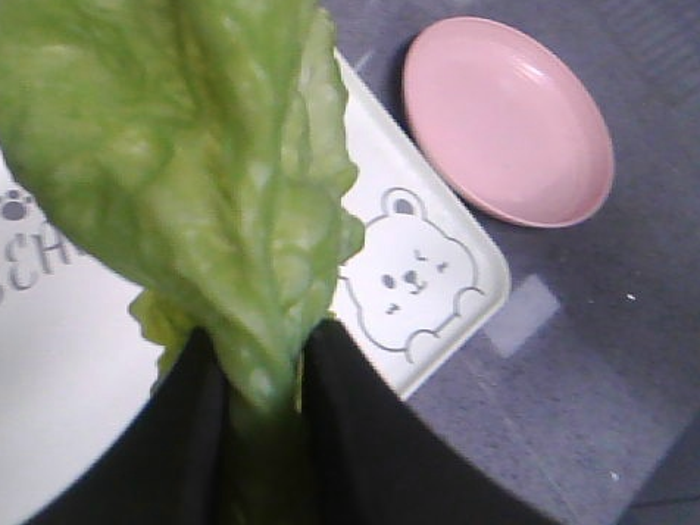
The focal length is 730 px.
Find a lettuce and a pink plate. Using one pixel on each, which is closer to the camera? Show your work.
Lettuce: at (155, 66), depth ≈ 11.1 cm
Pink plate: at (505, 121), depth ≈ 61.3 cm
Depths: 11.1 < 61.3
Answer: lettuce
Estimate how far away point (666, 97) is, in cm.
73.1
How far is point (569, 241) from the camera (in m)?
0.581
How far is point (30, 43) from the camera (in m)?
0.115
